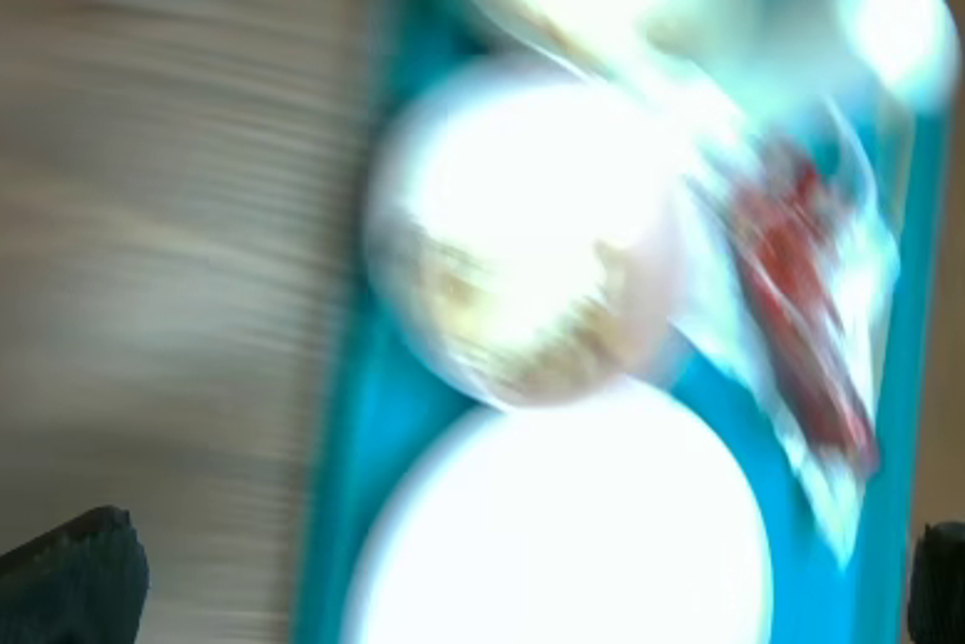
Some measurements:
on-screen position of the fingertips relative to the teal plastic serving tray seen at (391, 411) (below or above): below
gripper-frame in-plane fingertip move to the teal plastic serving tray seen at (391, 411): 1.9 inches left, 4.0 inches down
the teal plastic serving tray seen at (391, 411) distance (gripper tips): 7.9 inches
